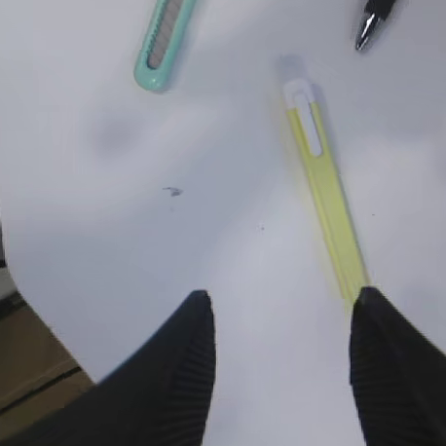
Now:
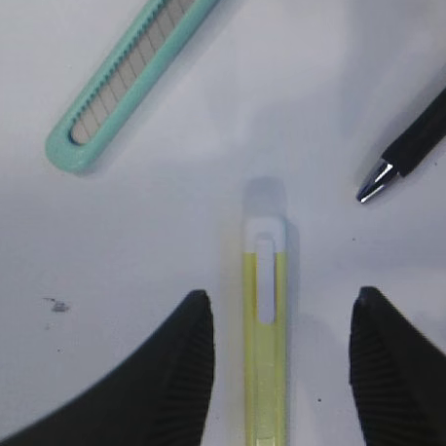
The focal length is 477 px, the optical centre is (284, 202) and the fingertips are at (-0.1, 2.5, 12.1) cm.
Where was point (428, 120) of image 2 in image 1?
out of view
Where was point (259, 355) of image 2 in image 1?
[319, 180]
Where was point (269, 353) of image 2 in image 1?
[325, 176]
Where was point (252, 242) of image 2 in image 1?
[291, 100]
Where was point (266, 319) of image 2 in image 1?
[316, 152]
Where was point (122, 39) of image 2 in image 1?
out of view
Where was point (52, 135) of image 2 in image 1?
[136, 68]
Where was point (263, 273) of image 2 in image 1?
[305, 120]
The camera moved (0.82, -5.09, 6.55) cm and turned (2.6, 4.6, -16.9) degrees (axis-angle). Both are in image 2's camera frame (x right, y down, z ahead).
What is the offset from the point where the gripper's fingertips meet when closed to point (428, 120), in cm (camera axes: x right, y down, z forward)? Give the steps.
Same point in image 1: out of view, so can't triangulate
Estimated depth ≈ 15.8 cm
Right of the camera = (x − centre x) × depth / focal length = (428 − 284) × 15.8 / 477 = 4.8 cm
Down from the camera = (y − centre y) × depth / focal length = (120 − 202) × 15.8 / 477 = -2.7 cm
Offset = (right, down, depth) − fingertips = (4.8, -2.7, 15.8) − (-0.1, 2.5, 12.1) = (4.9, -5.2, 3.7) cm
If I closed now, would that point be between the fingertips? no
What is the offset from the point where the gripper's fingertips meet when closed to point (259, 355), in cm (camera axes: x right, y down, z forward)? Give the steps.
Same point in image 1: (319, 180)
Lens distortion: small
Corrected for the turn = (319, 180) rotated by (-2.6, -4.6, 16.9) degrees = (283, 207)
Disparity in y = 207 − 355 = -148 px
Pixels from centre = 207 − 202 = 5 px
Depth = (focal length × move down − pixels from centre × move ahead) / disparity = (477 × (-5.09) − 5 × 6.55) / (-148) = (-2427.93 − 32.75) / (-148) = -2460.68 / (-148) = 16.6 cm
Right of the camera = (x − centre x) × depth / focal length = (259 − 284) × 16.6 / 477 = -0.9 cm
Down from the camera = (y − centre y) × depth / focal length = (355 − 202) × 16.6 / 477 = 5.3 cm
Offset = (right, down, depth) − fingertips = (-0.9, 5.3, 16.6) − (-0.1, 2.5, 12.1) = (-0.8, 2.8, 4.5) cm
If I closed now, would that point be between the fingertips? no
